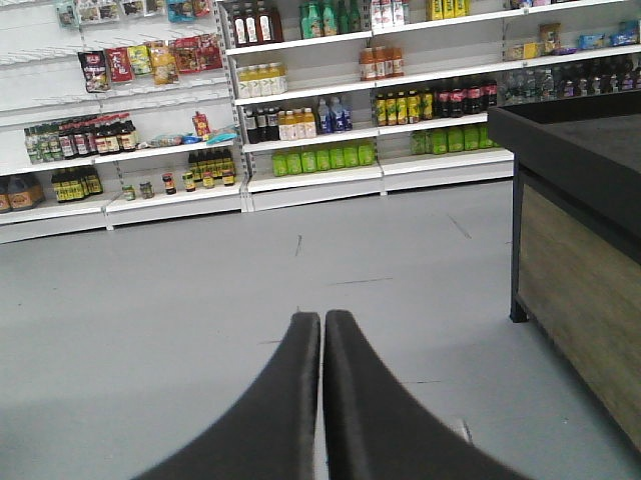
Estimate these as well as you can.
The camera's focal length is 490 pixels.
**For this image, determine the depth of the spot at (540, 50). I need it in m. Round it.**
3.18 m

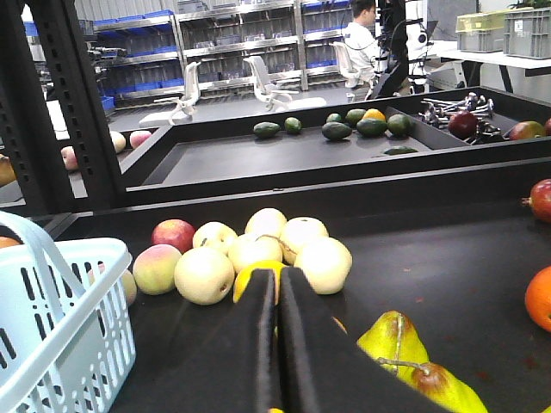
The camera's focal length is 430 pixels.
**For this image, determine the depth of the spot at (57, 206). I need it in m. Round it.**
0.91 m

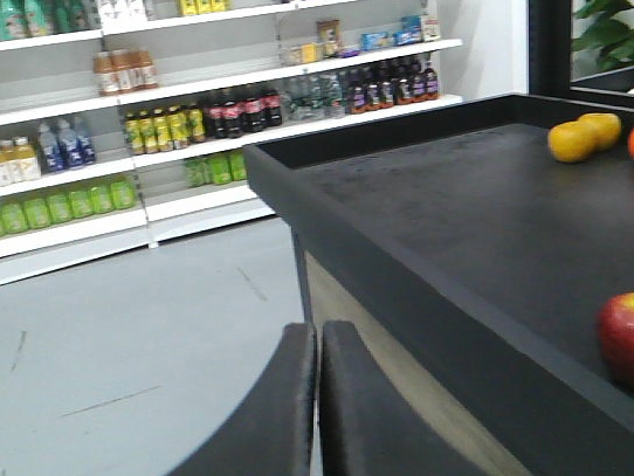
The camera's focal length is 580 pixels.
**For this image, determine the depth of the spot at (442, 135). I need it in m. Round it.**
1.42 m

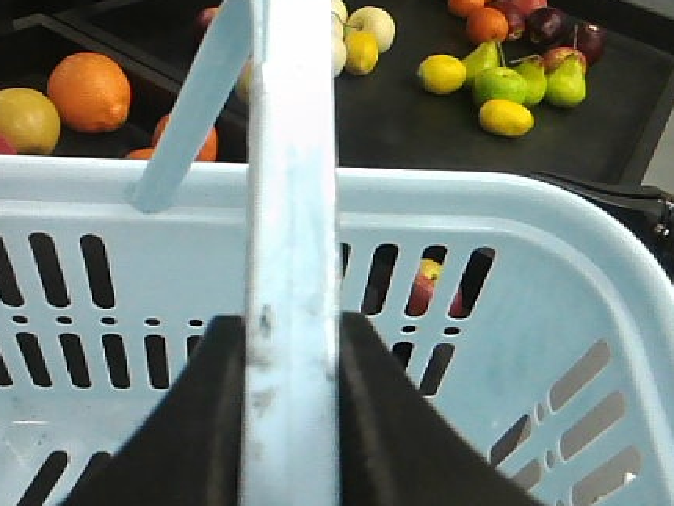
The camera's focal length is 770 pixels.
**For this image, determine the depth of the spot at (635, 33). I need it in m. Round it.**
1.46 m

